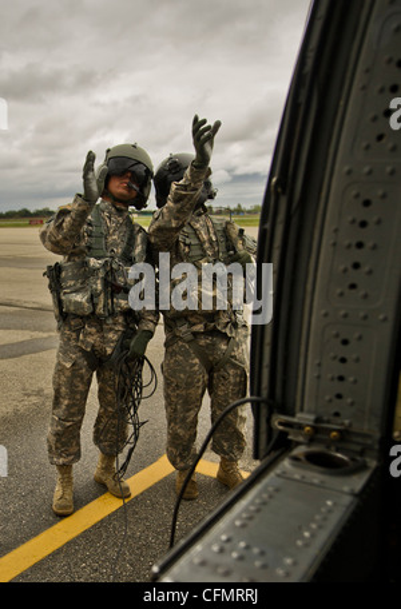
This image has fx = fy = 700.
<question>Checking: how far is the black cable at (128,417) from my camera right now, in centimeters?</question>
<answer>The camera is 369.8 cm from the black cable at (128,417).</answer>
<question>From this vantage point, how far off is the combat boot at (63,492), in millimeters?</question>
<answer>The camera is 3453 mm from the combat boot at (63,492).</answer>
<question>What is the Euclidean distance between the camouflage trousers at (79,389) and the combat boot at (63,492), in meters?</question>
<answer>It's about 0.512 m.</answer>
